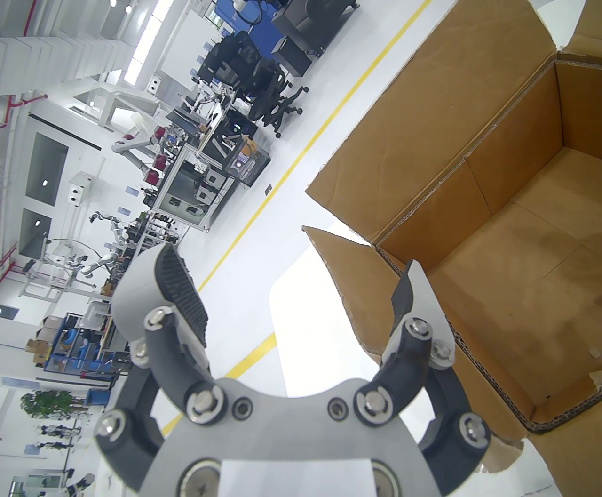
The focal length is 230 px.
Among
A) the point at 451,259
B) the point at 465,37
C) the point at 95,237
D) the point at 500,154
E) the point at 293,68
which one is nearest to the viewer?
the point at 465,37

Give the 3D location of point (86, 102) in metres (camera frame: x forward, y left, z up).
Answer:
(4.871, 4.895, 3.504)

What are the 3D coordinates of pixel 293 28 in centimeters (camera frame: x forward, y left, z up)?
(264.5, 0.3, 277.1)

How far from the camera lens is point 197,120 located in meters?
3.039

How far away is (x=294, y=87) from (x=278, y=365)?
349.5 cm

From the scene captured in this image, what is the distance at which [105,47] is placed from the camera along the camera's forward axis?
4.422m

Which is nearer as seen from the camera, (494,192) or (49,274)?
(494,192)

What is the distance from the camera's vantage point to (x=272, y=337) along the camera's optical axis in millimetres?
1558

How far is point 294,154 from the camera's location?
2.367m

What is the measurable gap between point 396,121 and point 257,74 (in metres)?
2.942

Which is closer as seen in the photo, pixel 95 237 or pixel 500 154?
pixel 500 154

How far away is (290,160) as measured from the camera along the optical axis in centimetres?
236.8

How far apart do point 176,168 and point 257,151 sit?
1.205m

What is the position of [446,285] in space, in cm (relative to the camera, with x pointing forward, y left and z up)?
(36.6, -25.4, -5.7)

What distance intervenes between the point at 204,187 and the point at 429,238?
341.1 cm

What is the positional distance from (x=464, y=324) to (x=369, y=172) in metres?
0.265

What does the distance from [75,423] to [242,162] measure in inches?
298.01

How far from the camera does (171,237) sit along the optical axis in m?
5.203

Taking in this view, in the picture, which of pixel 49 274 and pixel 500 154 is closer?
pixel 500 154

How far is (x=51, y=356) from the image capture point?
4.671 meters

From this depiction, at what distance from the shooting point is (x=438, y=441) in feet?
0.220

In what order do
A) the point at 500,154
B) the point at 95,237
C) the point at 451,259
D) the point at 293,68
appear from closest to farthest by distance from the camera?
the point at 500,154 → the point at 451,259 → the point at 293,68 → the point at 95,237

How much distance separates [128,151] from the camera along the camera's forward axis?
315.8cm
